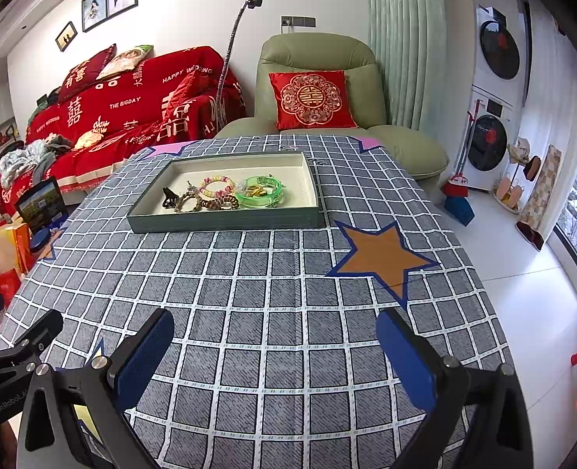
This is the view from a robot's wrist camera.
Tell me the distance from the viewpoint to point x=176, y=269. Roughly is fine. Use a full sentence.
Along the camera's viewing axis, point x=176, y=269 is 11 in out.
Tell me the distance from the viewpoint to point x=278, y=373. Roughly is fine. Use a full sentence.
Along the camera's viewing axis, point x=278, y=373 is 7 in out.
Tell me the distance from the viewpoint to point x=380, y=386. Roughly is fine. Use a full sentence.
Along the camera's viewing axis, point x=380, y=386 is 7 in out.
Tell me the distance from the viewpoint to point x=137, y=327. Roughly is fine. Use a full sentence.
Along the camera's viewing axis, point x=137, y=327 is 8 in out.
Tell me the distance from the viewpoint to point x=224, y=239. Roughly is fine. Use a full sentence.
Along the camera's viewing axis, point x=224, y=239 is 13 in out.
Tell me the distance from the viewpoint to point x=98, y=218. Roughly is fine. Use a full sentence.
Along the camera's viewing axis, point x=98, y=218 is 14 in out.
